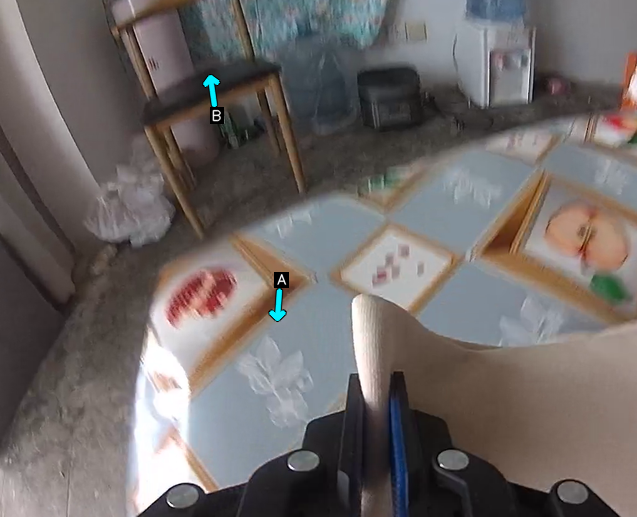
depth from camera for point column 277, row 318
24.4 cm
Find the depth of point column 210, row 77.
102.7 cm
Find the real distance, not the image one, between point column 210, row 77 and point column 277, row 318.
102.0 cm
